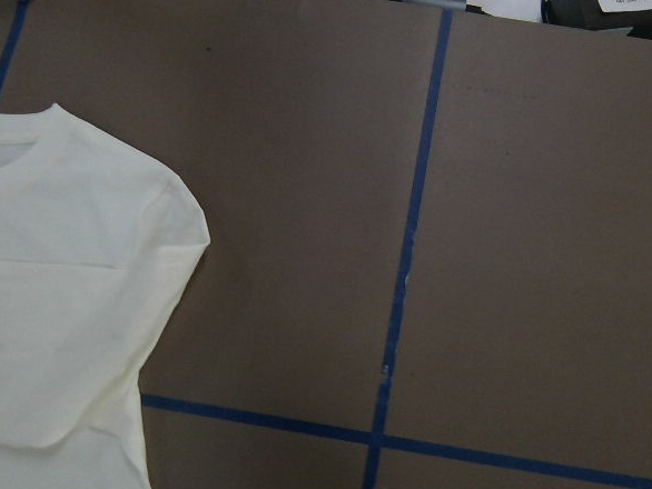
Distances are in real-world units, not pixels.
The spot at pixel column 77, row 180 and the spot at pixel column 378, row 377 sit about 31.6 cm from each other.
The distance between the lens and the spot at pixel column 39, row 395 is 42.2 cm.
The estimated depth of the spot at pixel column 539, row 143 from the camera is 46.3 cm.
The distance from the camera to the spot at pixel column 378, row 377 is 42.8 cm.
The photo places the spot at pixel column 99, row 38 at a depth of 48.8 cm.
Relative to the camera, the spot at pixel column 77, row 180 sits at a depth of 46.2 cm.
